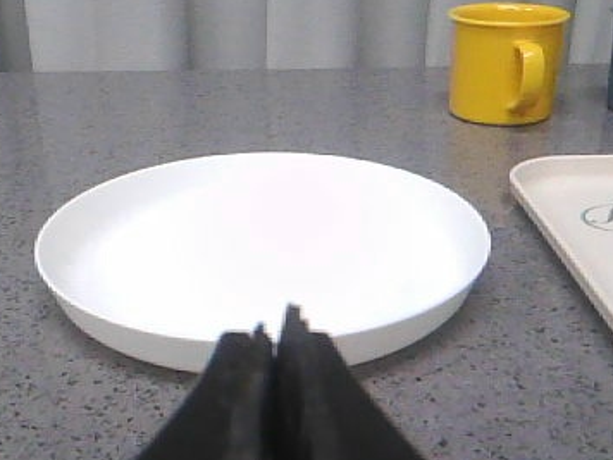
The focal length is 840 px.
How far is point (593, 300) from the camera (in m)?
0.316
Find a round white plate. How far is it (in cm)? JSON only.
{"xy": [264, 247], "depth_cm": 38.4}
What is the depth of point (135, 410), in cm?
27.1
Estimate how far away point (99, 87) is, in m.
0.672
